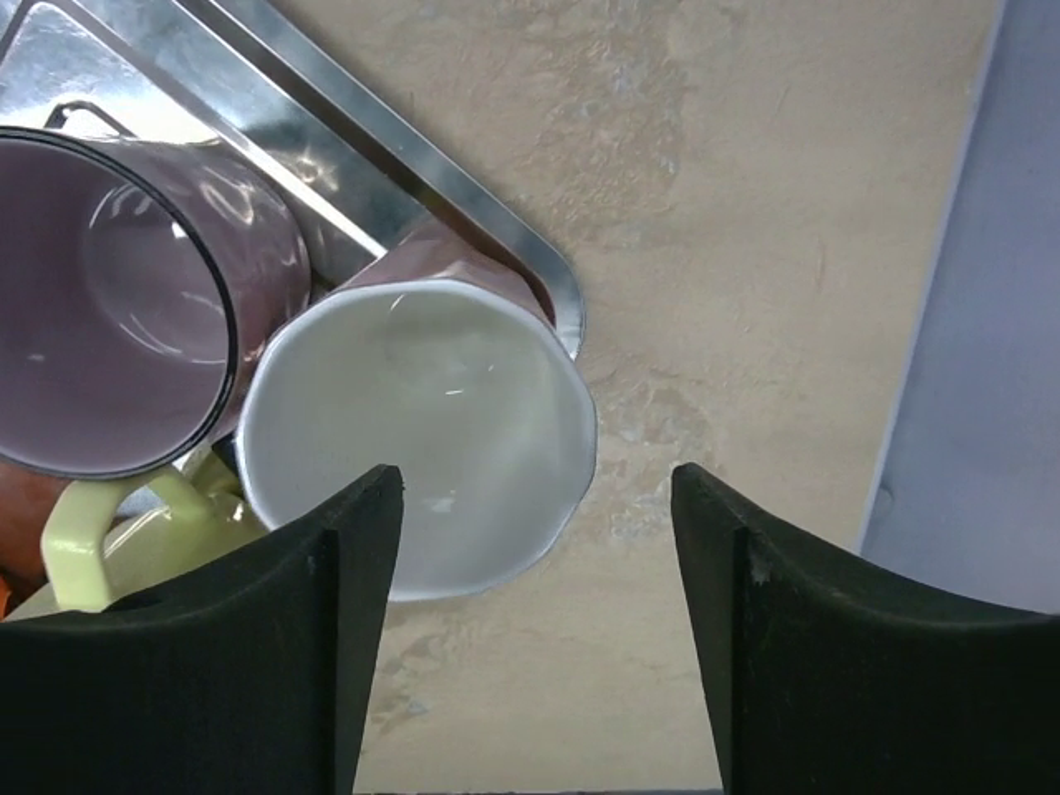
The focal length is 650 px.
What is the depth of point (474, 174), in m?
0.237
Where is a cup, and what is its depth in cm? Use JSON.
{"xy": [156, 264], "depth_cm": 23.3}
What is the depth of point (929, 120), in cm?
23.9
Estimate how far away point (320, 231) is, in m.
0.240
